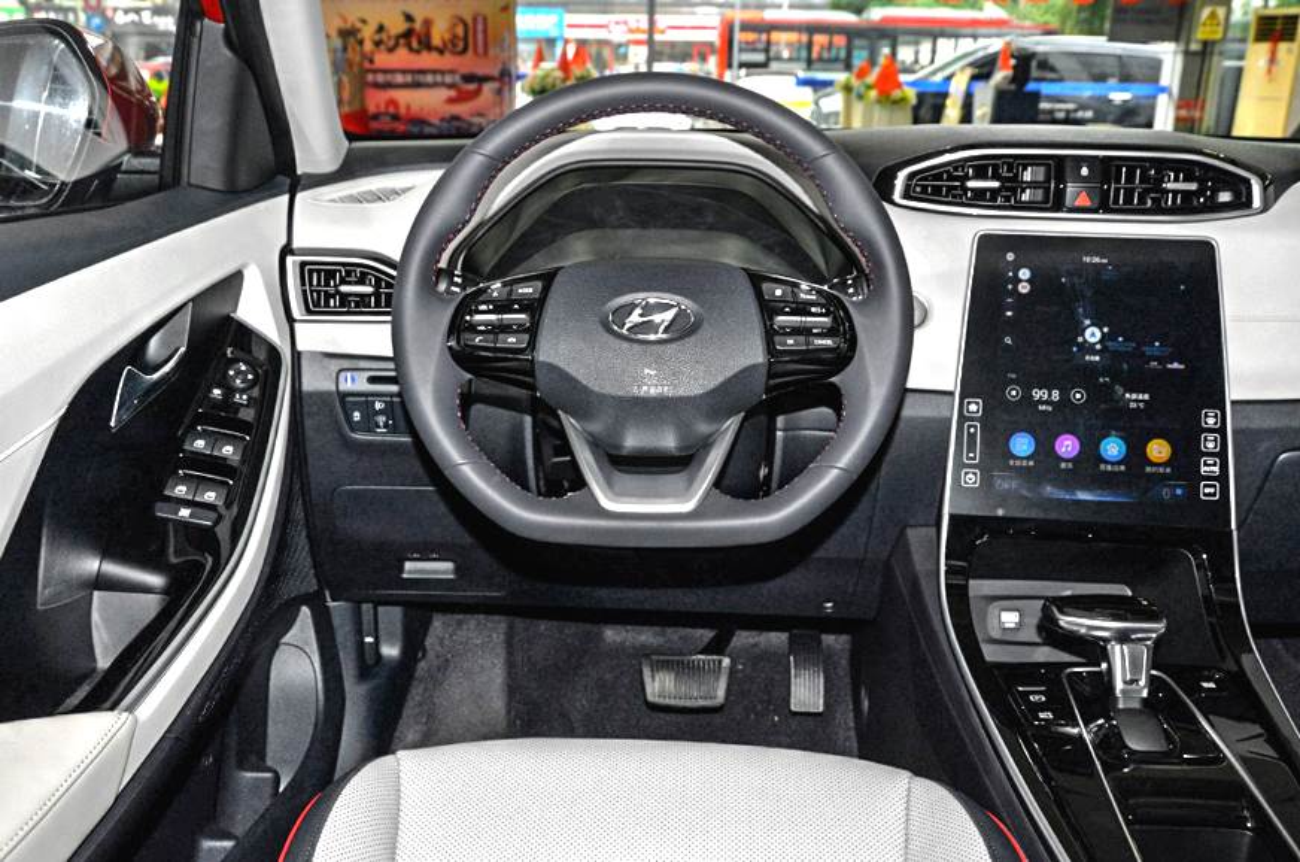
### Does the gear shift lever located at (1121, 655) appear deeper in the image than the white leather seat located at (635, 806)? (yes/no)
yes

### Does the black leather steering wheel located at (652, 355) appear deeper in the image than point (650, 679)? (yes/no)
no

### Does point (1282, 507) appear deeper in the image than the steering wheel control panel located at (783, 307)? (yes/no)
yes

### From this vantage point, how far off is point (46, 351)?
approx. 117.7 centimeters

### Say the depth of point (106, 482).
approx. 133.2 centimeters

